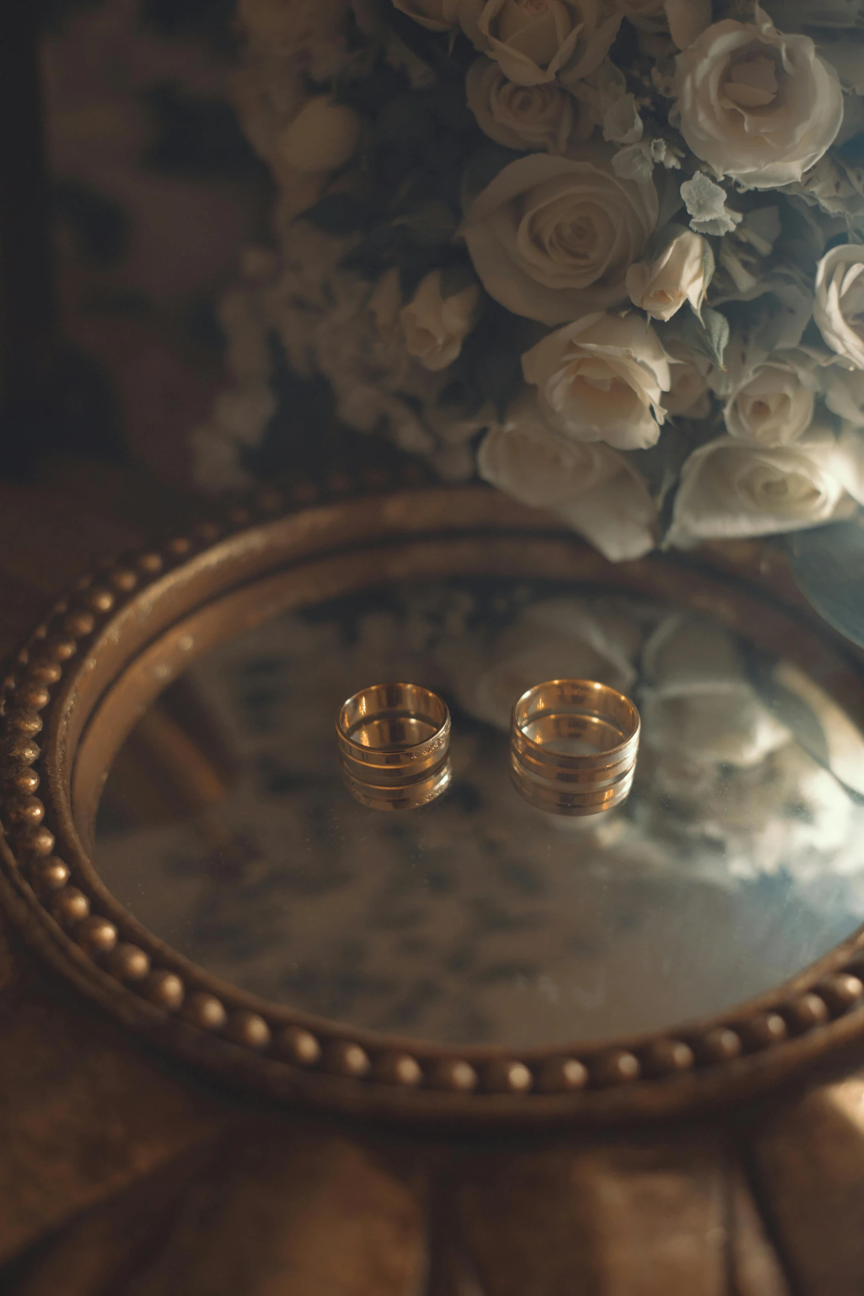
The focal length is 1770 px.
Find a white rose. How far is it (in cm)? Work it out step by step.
Pixel: (558, 236)
Opposite edges: (473, 257), (657, 210)
Size in the image = sqrt((657 - 473)^2 + (257 - 210)^2) = 190 px
Physical size: about 4.8 cm
Distance from the camera = focal length * physical size / size in the image = 1770 * 4.8 / 190 = 44.7 cm
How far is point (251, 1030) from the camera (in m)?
0.366
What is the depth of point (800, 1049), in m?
0.364
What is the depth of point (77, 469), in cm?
55.9
